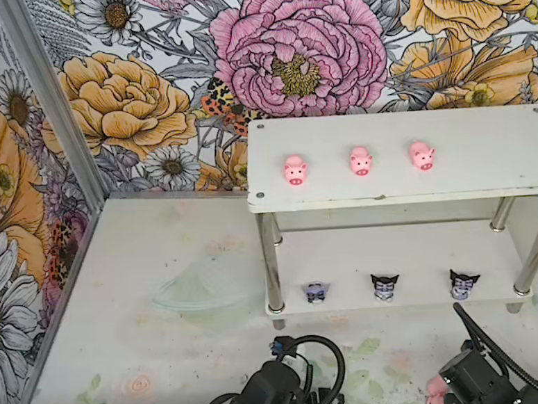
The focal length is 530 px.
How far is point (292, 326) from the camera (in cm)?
100.0
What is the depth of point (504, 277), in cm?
102.3
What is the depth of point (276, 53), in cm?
99.8
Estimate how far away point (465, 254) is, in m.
1.052
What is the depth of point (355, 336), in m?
0.996
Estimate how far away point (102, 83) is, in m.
1.039
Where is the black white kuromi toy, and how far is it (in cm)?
(384, 286), 93.7 cm
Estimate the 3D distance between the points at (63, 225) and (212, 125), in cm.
37.7
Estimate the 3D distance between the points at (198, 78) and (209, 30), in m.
0.104
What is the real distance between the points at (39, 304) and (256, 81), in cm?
60.3
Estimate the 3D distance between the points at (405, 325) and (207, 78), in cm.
61.5
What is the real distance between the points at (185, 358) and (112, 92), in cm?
54.5
